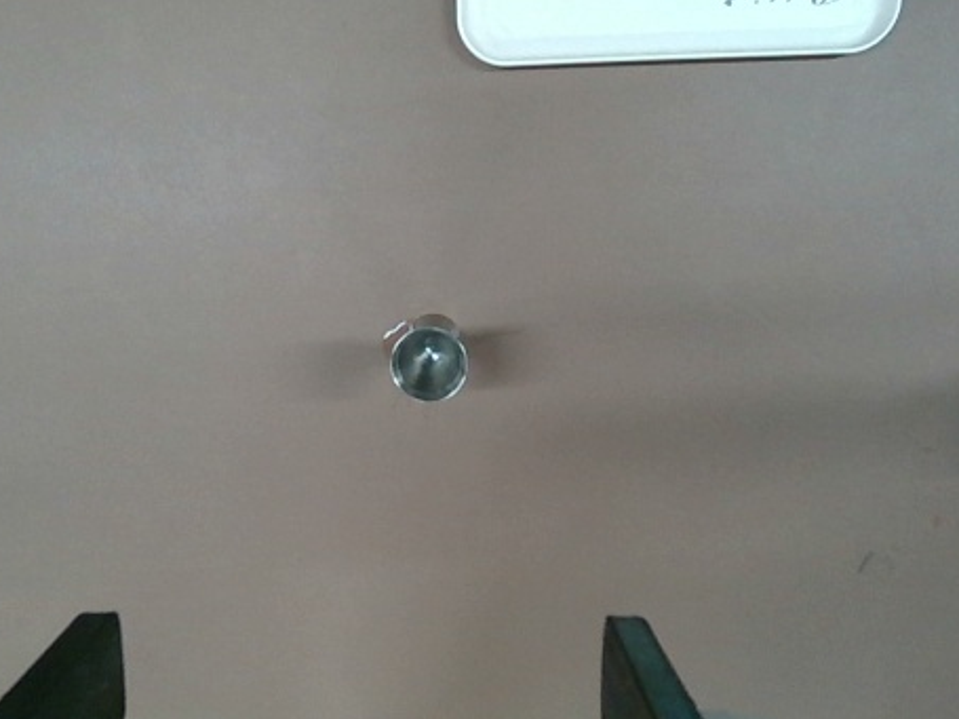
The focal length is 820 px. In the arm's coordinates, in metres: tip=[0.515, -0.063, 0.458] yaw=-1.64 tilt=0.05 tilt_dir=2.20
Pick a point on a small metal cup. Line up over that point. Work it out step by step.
Small metal cup: pixel (428, 357)
Going straight down, the gripper lands at: (423, 371)
Error right in the image ~ 0.003 m
Error up in the image ~ 0.010 m
Image right, in the arm's axes = (cos(yaw), sin(yaw)) = (cos(-1.64), sin(-1.64)) = (-0.069, -0.998)
Image up, in the arm's axes = (-sin(yaw), cos(yaw)) = (0.998, -0.069)
Move = error right * image right + error up * image up = 0.003 * (-0.069, -0.998) + 0.010 * (0.998, -0.069) = (0.010, -0.004) m
Target = tip + move = (0.515, -0.063) + (0.010, -0.004) = (0.525, -0.067) m
Length of the move = sqrt(0.010**2 + (-0.004)**2) = 0.011 m
Lined up to begin with (within 0.02 m)? 0.011 < 0.02, so yes
